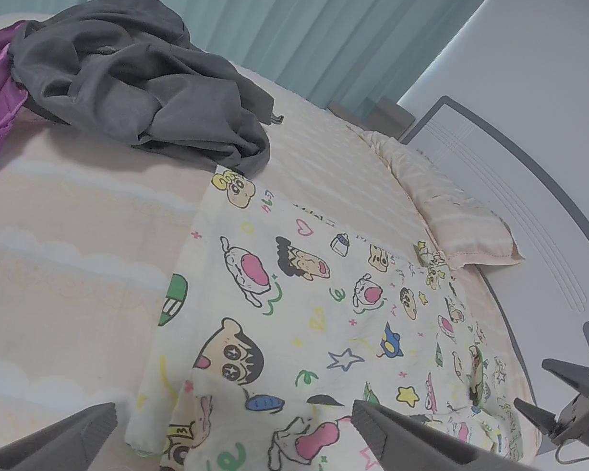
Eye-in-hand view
**Question:** Which is nearest the camera out of the spot at pixel (62, 386) and the spot at pixel (429, 103)? Use a full sentence.
**Answer:** Checking the spot at pixel (62, 386) against the spot at pixel (429, 103), the one with less depth is the spot at pixel (62, 386).

**Question:** How far off is the spot at pixel (412, 108) from whoever took this picture (cm)? Use a full sentence.
**Answer:** Relative to the camera, the spot at pixel (412, 108) sits at a depth of 141.7 centimeters.

**Question:** Which is more close to camera, the spot at pixel (75, 370) or the spot at pixel (76, 226)? Use a full sentence.
**Answer:** For the spot at pixel (75, 370) versus the spot at pixel (76, 226), closer to the camera is the spot at pixel (75, 370).

